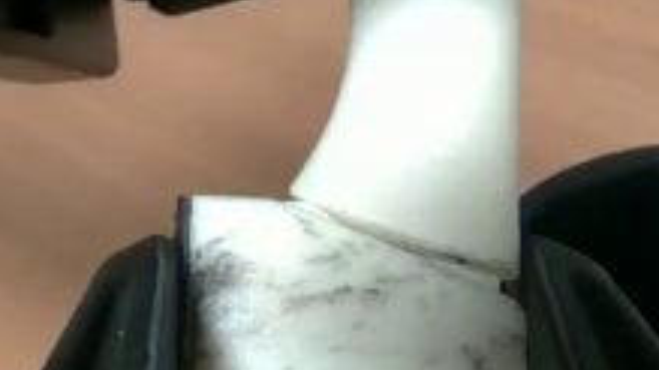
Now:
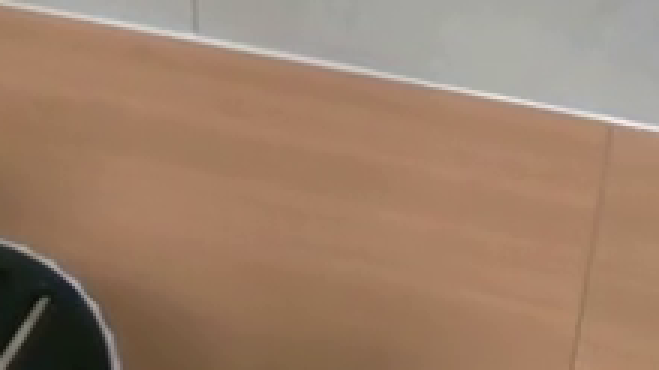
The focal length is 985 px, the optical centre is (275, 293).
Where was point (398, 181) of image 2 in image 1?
out of view
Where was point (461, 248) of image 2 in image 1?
out of view
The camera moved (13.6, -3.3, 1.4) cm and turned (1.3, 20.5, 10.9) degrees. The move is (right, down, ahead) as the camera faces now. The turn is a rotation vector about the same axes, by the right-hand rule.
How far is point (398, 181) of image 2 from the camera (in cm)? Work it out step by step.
Match in image 1: out of view, so can't triangulate
Depth ≈ 63.3 cm
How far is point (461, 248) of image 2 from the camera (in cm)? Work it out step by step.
Match in image 1: out of view, so can't triangulate
Depth ≈ 59.4 cm
